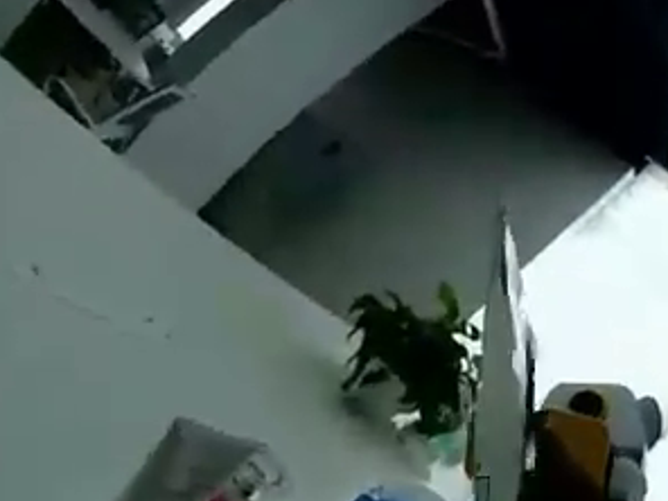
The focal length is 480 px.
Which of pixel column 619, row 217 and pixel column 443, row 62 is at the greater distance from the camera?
That's pixel column 443, row 62.
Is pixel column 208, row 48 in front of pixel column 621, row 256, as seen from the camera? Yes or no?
no
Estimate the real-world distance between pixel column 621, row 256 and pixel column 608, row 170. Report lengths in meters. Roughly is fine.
~0.6m
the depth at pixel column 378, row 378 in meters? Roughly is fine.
Approximately 1.1m.
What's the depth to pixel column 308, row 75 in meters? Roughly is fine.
3.0m, roughly.
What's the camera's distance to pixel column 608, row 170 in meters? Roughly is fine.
Close to 2.6m.
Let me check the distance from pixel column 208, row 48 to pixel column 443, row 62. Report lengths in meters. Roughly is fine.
Looks like 1.9m.
